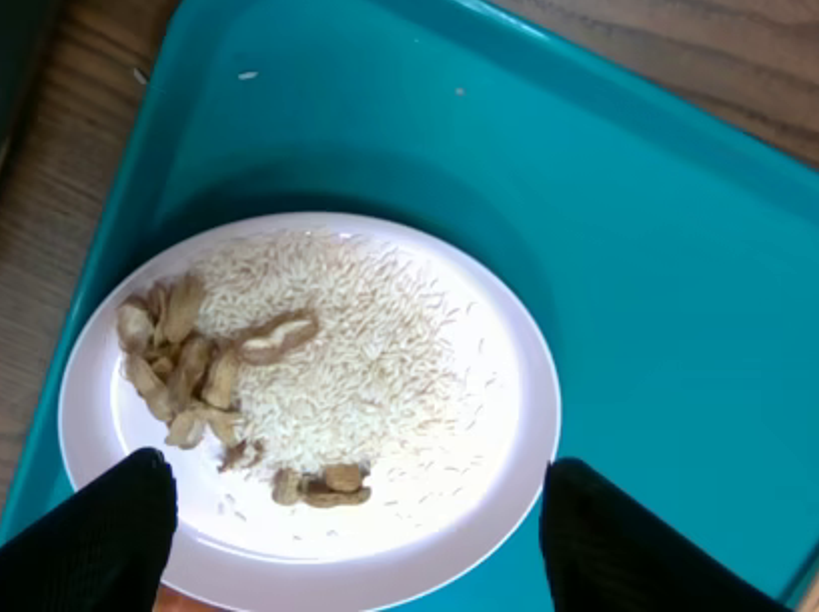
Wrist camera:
Query: To blur out the part of the white bowl @ column 263, row 555 for privacy, which half of the image should I blur, left or right?
Result: Left.
Query: If only the left half of the picture were kept, would the part of the white bowl @ column 263, row 555 be cropped out?
Result: No.
Query: The teal tray @ column 761, row 315 would fall on which page of a book spread, right or left, if the image is printed mirrored?
Result: Left.
